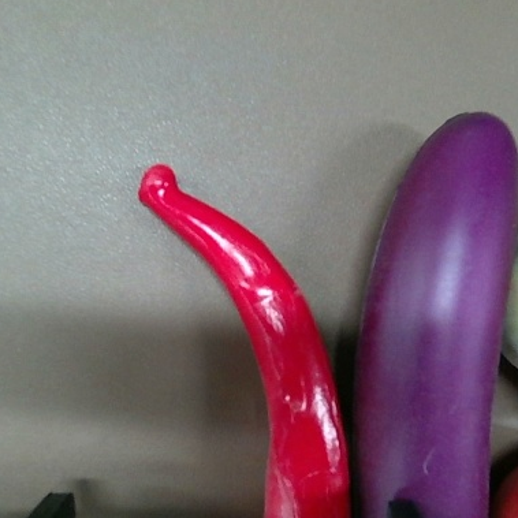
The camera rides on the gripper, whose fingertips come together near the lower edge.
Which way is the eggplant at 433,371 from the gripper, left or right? right
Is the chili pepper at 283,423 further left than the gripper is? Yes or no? no
